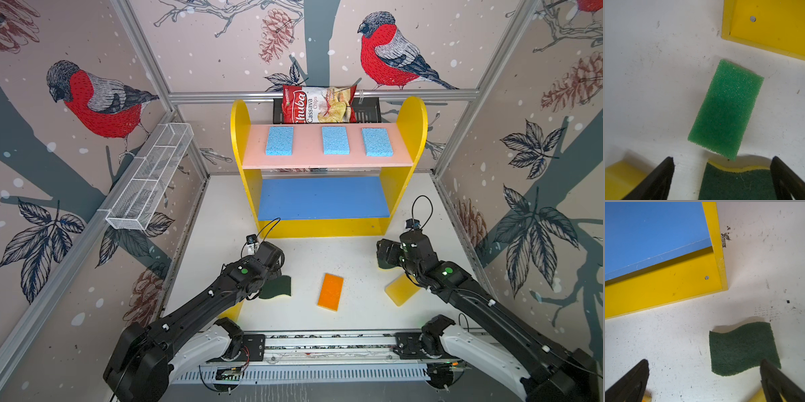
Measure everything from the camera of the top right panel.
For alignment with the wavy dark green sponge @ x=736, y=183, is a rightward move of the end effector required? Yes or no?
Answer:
Yes.
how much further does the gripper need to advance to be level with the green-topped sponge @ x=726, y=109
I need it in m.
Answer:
0.067 m.
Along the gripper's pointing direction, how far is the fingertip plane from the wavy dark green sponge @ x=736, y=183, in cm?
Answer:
1.6 cm.
